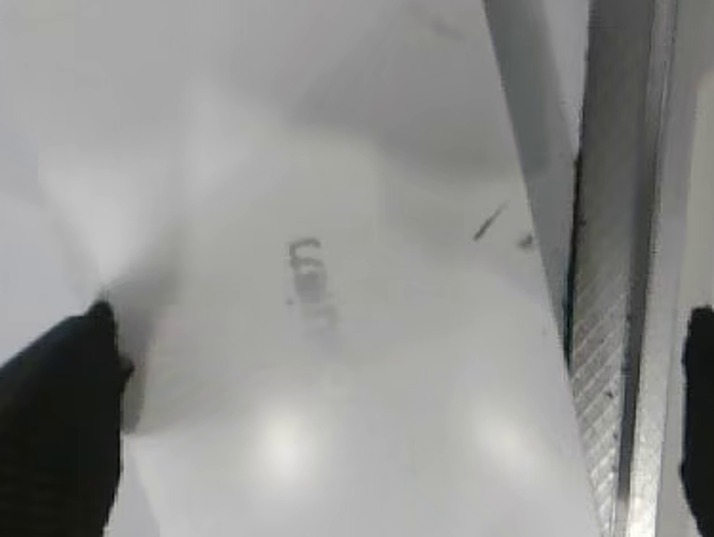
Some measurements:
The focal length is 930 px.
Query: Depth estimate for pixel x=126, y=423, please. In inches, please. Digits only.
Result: 5.4
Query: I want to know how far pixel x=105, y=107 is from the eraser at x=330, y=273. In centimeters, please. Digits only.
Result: 3.8
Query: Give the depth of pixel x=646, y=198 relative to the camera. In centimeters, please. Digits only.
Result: 16.2
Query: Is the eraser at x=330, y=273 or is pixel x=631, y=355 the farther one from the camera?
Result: pixel x=631, y=355
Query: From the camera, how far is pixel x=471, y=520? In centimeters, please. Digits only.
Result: 14.2
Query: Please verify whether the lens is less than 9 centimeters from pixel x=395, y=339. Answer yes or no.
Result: No.
